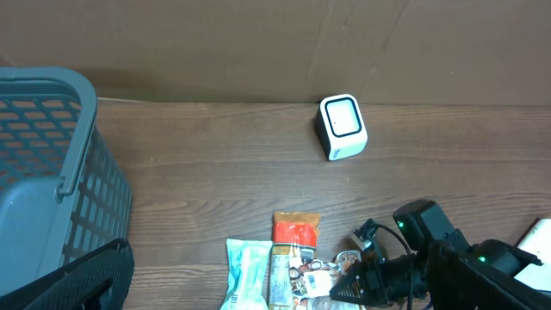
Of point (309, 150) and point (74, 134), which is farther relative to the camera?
point (309, 150)

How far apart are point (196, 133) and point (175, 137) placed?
49 mm

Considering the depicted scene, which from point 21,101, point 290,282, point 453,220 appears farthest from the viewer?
point 453,220

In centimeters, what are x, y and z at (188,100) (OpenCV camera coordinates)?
(-22.0, -13.6, 68.4)

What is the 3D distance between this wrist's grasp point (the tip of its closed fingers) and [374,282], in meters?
0.399

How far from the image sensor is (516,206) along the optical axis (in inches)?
24.96

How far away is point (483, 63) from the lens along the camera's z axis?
24.89 inches

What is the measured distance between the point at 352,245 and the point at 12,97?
59.7 cm

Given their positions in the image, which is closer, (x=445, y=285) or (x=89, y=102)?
(x=445, y=285)

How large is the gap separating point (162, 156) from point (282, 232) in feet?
1.018

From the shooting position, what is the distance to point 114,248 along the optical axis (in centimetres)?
8.4

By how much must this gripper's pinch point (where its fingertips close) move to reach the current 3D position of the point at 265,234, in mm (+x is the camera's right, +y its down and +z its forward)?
(-23, 122, 458)

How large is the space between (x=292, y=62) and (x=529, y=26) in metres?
0.471

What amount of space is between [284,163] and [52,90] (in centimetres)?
42.4

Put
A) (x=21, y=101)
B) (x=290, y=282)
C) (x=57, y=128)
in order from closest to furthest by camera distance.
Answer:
(x=21, y=101), (x=57, y=128), (x=290, y=282)

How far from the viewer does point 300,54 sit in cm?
58.9

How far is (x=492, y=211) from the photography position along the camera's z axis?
2.042 feet

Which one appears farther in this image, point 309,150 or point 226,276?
point 309,150

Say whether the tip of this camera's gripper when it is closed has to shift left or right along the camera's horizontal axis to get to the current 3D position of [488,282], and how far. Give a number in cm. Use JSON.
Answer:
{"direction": "right", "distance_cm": 4.8}

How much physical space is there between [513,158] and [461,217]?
0.816ft

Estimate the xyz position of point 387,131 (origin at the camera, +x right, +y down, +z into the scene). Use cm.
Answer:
(27.6, -6.2, 70.1)

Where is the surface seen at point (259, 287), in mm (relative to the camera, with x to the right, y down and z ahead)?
(-33, 234, 497)

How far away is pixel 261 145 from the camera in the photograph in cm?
64.7

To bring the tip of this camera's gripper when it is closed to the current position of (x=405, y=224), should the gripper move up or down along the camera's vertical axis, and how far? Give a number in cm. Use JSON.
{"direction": "down", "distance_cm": 6.8}

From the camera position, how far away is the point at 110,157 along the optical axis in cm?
42.8

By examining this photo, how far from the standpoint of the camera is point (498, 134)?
730 mm

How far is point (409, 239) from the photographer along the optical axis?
417mm
